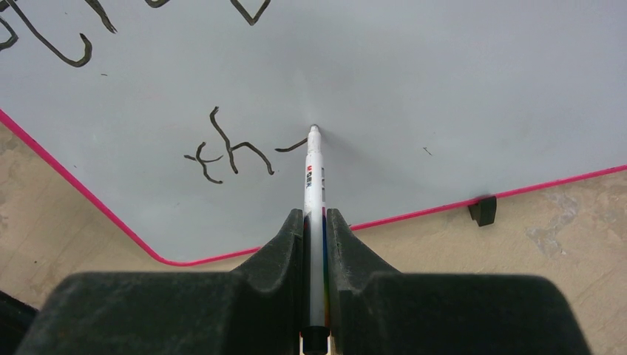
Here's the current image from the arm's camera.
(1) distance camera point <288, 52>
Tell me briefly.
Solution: I'd say 16.5 centimetres.
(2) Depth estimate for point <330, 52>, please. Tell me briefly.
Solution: It's roughly 16.7 centimetres from the lens.
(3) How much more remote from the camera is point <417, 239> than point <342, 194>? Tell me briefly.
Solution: 4.7 centimetres behind.
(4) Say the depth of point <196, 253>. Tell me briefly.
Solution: Around 27.4 centimetres.
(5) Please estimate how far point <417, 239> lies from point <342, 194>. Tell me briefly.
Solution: 9.5 centimetres or so.
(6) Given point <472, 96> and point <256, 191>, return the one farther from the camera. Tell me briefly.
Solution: Point <256, 191>, I'd say.
